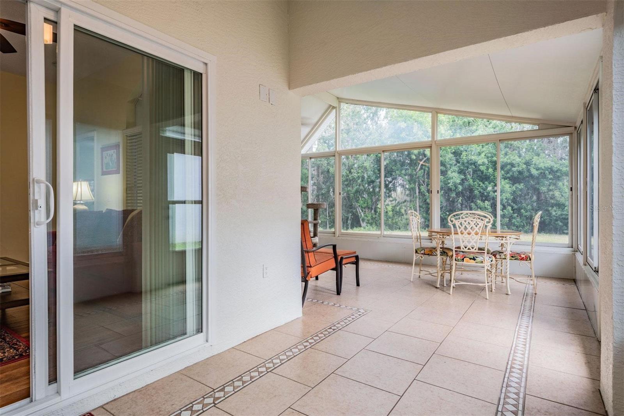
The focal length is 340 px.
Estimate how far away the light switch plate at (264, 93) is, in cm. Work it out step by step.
Endpoints: (263, 85), (264, 101)
Physical size ~ 13.9 cm
Size in the image = sqrt((264 - 263)**2 + (101 - 85)**2) = 16 px
Depth = focal length * physical size / size in the image = 340 * 13.9 / 16 = 295.4 cm
